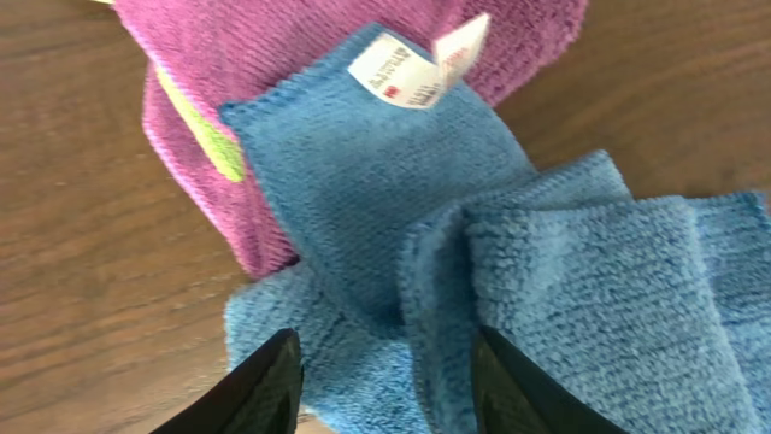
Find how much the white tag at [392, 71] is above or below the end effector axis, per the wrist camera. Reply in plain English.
Shift 6.3cm up to line up.
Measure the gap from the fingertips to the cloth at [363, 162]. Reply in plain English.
Around 5.1cm to the cloth at [363, 162].
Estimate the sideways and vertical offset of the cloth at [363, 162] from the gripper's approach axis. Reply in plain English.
Move the gripper 0.5cm left and 4.0cm up.
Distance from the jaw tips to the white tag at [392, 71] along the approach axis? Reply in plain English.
About 3.3cm along the axis.
